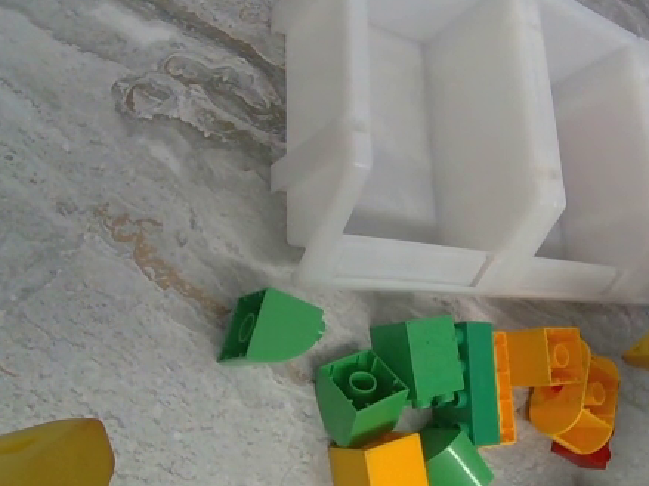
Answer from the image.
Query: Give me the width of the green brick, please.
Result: 0.030 m.
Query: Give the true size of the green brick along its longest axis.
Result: 0.043 m.
